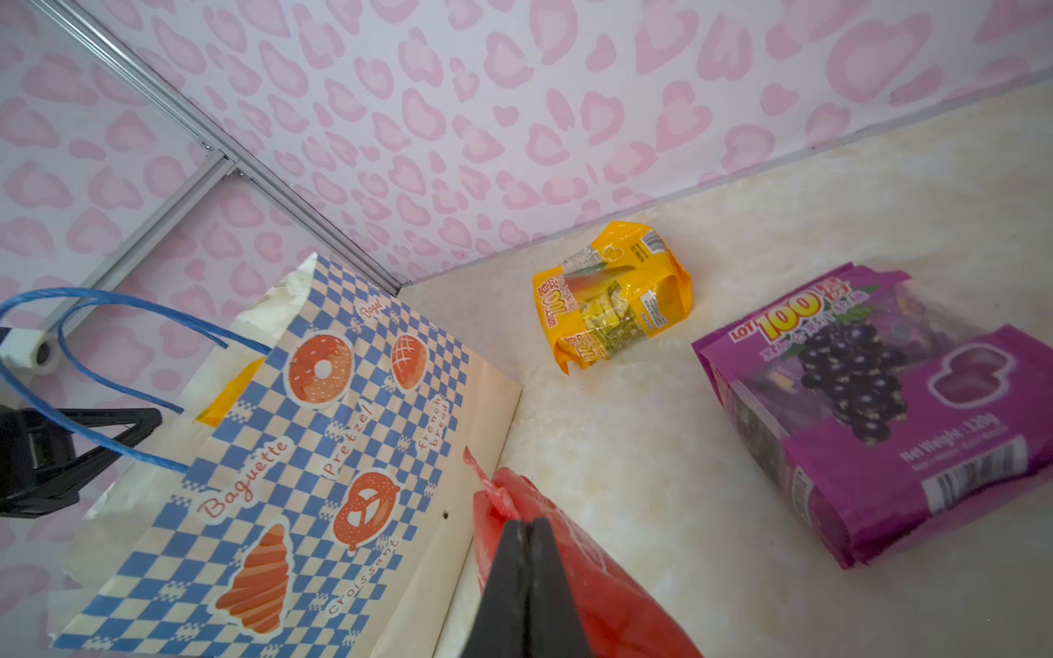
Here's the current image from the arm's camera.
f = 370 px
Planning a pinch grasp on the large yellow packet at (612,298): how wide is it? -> That'd be about 6.0 inches.
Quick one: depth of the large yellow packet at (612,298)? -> That's 15.2 inches.
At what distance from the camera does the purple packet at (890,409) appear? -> Looks like 7.8 inches.
